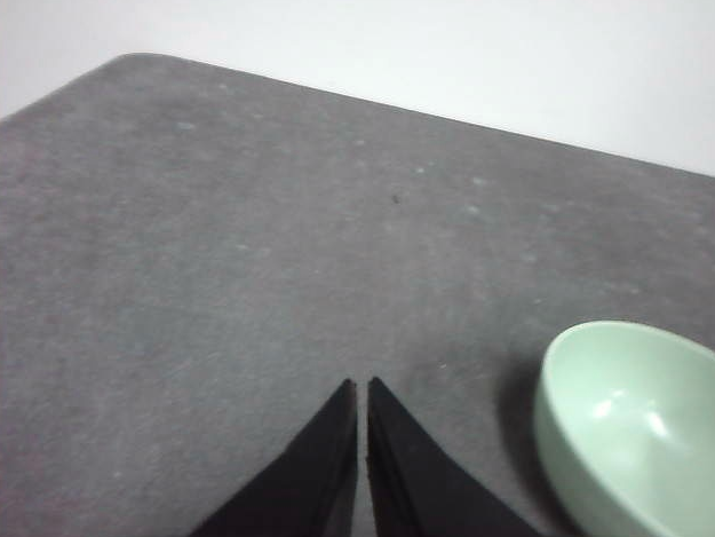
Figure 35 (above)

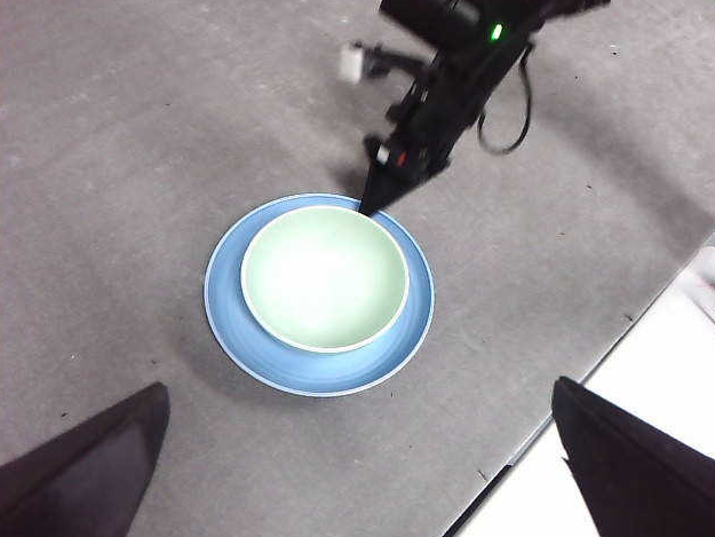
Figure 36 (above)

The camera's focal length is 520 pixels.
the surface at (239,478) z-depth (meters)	0.39
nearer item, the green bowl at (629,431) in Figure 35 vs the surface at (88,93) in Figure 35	green bowl at (629,431) in Figure 35
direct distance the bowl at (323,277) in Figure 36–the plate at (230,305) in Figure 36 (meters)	0.09
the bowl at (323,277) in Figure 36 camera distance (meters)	0.48
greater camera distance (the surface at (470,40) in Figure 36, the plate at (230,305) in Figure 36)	plate at (230,305) in Figure 36
